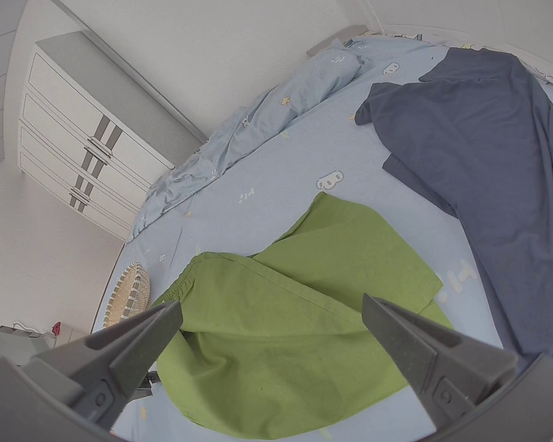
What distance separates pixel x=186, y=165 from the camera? Approximately 37.0 inches.
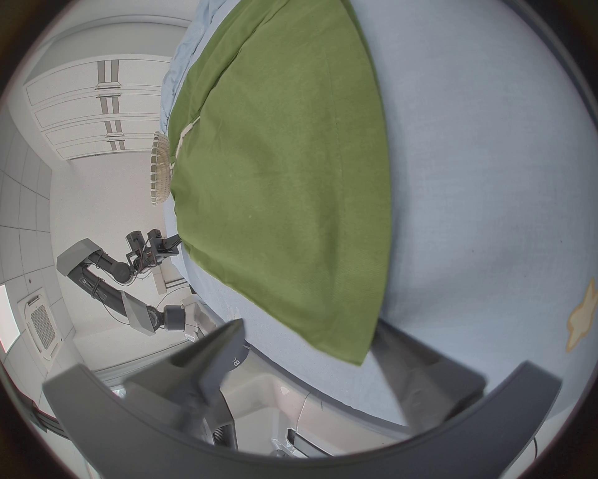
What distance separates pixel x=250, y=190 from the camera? Approximately 4.7 inches.
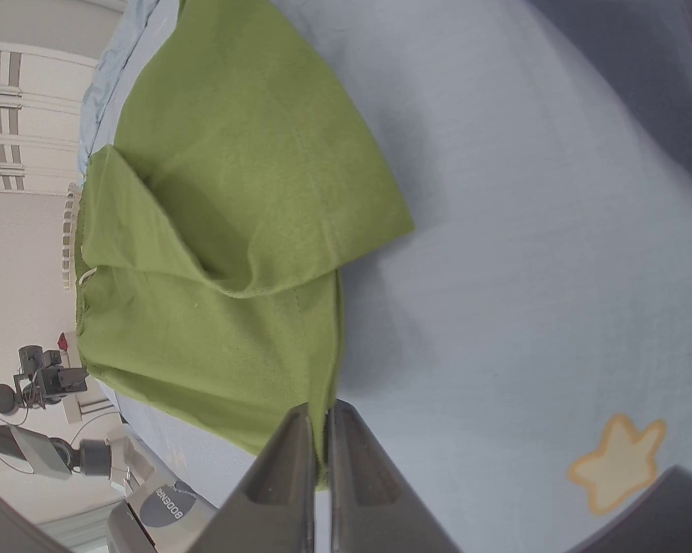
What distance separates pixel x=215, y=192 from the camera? Approximately 4.3 inches.
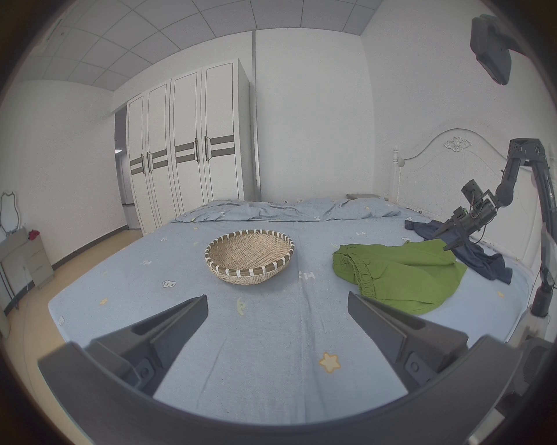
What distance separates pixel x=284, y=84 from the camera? Approximately 58.1 inches.
